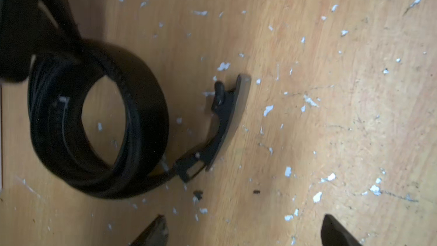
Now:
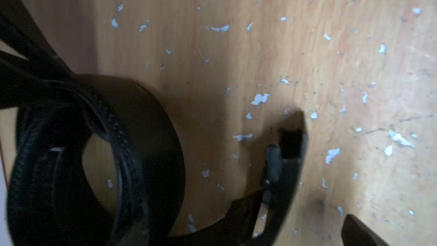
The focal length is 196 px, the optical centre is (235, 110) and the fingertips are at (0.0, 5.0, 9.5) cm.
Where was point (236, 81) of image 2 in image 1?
[208, 51]
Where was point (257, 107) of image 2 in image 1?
[221, 72]
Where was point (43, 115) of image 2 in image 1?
[55, 68]
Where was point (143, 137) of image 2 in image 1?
[139, 90]
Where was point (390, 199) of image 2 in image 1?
[302, 142]
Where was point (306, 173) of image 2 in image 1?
[250, 122]
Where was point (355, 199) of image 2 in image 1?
[280, 142]
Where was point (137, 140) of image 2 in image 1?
[135, 92]
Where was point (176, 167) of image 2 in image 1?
[163, 119]
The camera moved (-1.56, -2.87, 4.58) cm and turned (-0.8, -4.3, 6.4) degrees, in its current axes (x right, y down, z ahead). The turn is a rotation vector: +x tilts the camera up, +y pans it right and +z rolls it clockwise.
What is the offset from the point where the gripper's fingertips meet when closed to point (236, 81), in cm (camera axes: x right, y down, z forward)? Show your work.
Same point in image 1: (208, 51)
Lens distortion: small, but non-square pixels can throw off triangulation
Depth ≈ 11.4 cm
Right of the camera = (x - centre x) × depth / focal length = (236 - 235) × 11.4 / 196 = 0.1 cm
Down from the camera = (y - centre y) × depth / focal length = (81 - 110) × 11.4 / 196 = -1.7 cm
Offset = (right, down, depth) - fingertips = (0.1, -1.7, 11.4) - (0.0, 5.0, 9.5) = (0.1, -6.7, 1.9) cm
Would the fingertips close on that exact spot? no
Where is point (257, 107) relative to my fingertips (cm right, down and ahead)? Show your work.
Same point in image 1: (221, 72)
Lens distortion: small, but non-square pixels can throw off triangulation
Depth ≈ 11.3 cm
Right of the camera = (x - centre x) × depth / focal length = (257 - 235) × 11.3 / 196 = 1.3 cm
Down from the camera = (y - centre y) × depth / focal length = (107 - 110) × 11.3 / 196 = -0.2 cm
Offset = (right, down, depth) - fingertips = (1.3, -0.2, 11.3) - (0.0, 5.0, 9.5) = (1.3, -5.2, 1.8) cm
Would the fingertips close on that exact spot? no
